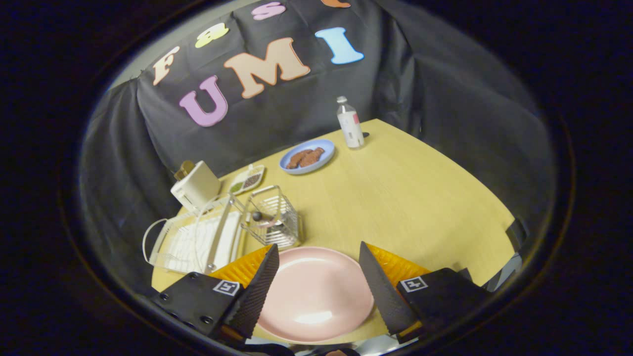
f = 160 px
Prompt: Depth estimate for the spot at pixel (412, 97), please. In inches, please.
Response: 24.8 inches

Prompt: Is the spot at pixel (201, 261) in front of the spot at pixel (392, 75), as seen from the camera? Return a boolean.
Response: True

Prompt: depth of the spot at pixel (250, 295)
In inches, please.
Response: 2.5 inches

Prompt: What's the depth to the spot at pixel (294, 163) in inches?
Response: 22.1 inches

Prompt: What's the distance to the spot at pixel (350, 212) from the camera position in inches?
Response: 13.6 inches

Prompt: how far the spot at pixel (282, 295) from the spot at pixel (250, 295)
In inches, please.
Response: 8.9 inches

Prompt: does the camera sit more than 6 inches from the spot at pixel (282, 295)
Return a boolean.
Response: True

